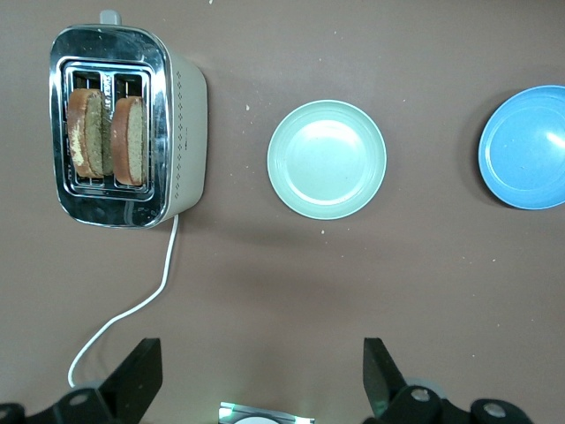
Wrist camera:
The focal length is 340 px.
Question: to get to the toaster seen at <109, 56>, which way does the gripper go and how far on each axis
Reply in plain English.
Answer: Roughly 0.201m left, 0.230m up and 0.261m forward.

Question: to get to the bread slice seen at <128, 121>, which way does the gripper go and how far on each axis
Reply in plain English.
Answer: Roughly 0.168m left, 0.149m up and 0.234m forward.

